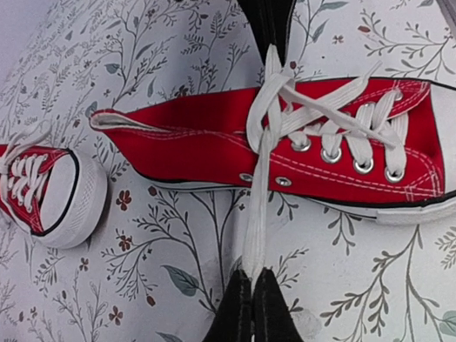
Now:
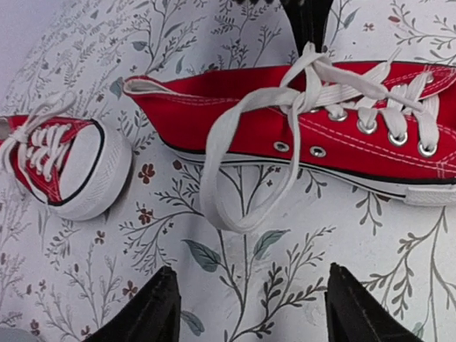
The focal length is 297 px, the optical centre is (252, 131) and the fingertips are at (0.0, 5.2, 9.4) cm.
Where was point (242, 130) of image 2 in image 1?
[208, 160]
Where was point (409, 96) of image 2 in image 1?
[377, 116]
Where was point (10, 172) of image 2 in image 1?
out of view
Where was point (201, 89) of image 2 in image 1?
[168, 118]
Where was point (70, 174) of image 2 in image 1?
[49, 205]
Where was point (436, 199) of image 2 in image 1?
[407, 220]
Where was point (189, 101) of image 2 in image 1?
[153, 136]
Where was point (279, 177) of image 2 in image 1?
[251, 201]
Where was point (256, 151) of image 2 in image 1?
[224, 180]
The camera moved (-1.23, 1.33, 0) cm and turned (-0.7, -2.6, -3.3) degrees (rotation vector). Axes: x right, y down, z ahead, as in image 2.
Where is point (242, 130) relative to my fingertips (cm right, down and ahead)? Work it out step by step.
Match in image 1: (208, 160)
Lens distortion: small
Without the rotation = (208, 160) rotated by (0.7, 2.6, 3.3) degrees = (220, 154)
Disparity in y = 154 − 130 = 24 px
Pixels from centre = 154 − 131 = 23 px
Depth = (focal length × move down − pixels from centre × move ahead) / disparity = (297 × 1.33 − 23 × 0) / 24 = (395.01 − 0) / 24 = 395.01 / 24 = 16.5 cm
Right of the camera = (x − centre x) × depth / focal length = (242 − 252) × 16.5 / 297 = -0.6 cm
Down from the camera = (y − centre y) × depth / focal length = (130 − 131) × 16.5 / 297 = -0.1 cm
Offset = (right, down, depth) − fingertips = (-0.6, -0.1, 16.5) − (0.0, 5.2, 9.4) = (-0.6, -5.3, 7.1) cm
If I closed now, would that point be between the fingertips? no
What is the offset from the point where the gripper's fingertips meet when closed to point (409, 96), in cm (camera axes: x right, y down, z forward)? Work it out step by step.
Match in image 1: (377, 116)
Lens distortion: too large to triangulate
Depth ≈ 14.1 cm
Right of the camera ≈ 8.3 cm
Down from the camera ≈ -1.9 cm
Offset = (right, down, depth) − fingertips = (8.3, -1.9, 14.1) − (0.0, 5.2, 9.4) = (8.3, -7.1, 4.7) cm
If I closed now, would that point be between the fingertips? no
